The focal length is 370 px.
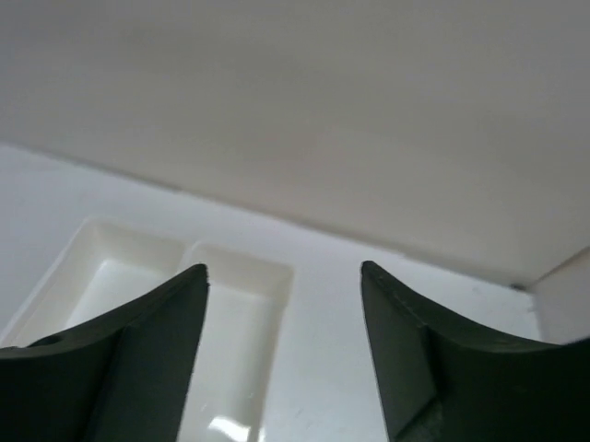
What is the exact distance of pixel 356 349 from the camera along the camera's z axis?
526 millimetres

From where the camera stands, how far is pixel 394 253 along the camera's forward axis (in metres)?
0.650

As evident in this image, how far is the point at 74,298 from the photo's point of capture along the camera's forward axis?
0.475 meters

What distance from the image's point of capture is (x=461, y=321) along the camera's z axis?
0.278ft

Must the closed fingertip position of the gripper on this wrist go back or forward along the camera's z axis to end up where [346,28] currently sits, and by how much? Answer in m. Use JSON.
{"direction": "forward", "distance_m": 0.230}

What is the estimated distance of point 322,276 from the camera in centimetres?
59.1

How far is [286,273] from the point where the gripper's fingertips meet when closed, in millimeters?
349

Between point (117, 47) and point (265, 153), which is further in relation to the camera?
point (265, 153)

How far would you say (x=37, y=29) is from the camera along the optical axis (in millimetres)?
449

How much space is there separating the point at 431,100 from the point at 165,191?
1.475 ft

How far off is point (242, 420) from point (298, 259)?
253 mm

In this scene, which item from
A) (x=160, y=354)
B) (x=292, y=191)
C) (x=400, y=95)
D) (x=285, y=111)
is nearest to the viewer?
(x=160, y=354)

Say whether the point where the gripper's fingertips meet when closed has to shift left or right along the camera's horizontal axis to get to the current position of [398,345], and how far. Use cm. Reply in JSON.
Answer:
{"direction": "right", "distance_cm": 3.1}

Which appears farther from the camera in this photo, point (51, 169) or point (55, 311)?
point (51, 169)

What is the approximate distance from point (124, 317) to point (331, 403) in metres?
0.446

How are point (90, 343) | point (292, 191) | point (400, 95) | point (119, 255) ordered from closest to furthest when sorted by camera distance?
point (90, 343)
point (400, 95)
point (119, 255)
point (292, 191)

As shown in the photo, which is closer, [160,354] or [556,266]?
[160,354]

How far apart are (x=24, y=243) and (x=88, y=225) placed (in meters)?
0.142

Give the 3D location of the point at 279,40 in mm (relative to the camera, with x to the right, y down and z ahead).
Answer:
(-19, -204, 403)

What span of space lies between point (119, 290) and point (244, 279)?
17.5 cm

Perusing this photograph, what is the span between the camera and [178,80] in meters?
0.468

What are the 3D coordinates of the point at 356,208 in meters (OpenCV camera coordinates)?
(0.097, -0.024, 0.594)

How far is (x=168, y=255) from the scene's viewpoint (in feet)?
1.644

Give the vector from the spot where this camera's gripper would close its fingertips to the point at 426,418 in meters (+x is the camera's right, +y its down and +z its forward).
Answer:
(0.032, 0.021, -0.075)

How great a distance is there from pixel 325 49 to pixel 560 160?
32.5cm

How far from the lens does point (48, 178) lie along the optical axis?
60.3 cm

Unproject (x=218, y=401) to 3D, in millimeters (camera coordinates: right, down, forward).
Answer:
(-97, 219, 446)
